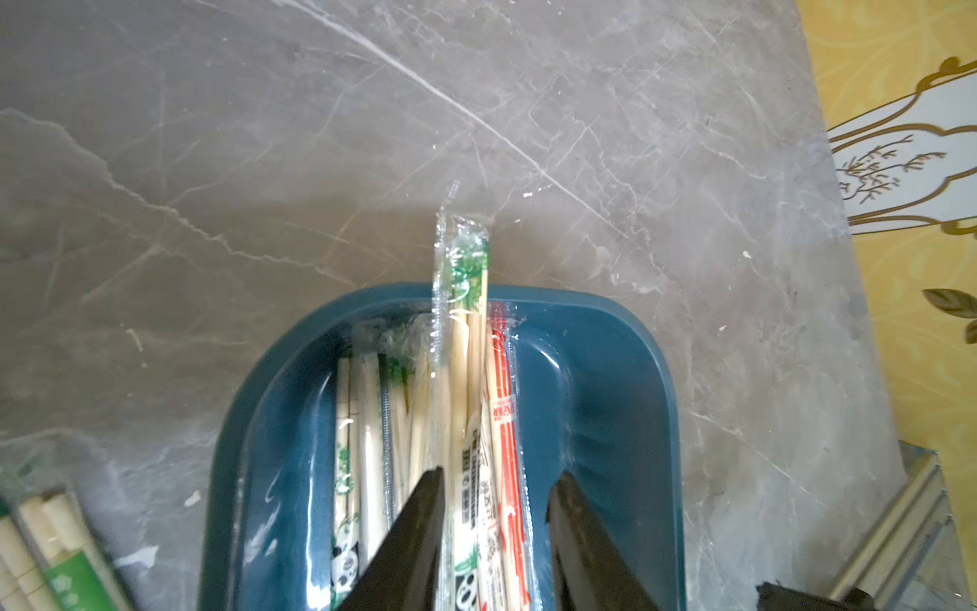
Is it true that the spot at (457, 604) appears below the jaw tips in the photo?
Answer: yes
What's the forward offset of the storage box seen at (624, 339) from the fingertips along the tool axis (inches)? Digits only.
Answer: 2.4
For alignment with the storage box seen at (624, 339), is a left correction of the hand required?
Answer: no
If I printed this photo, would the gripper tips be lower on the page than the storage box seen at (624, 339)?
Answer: yes
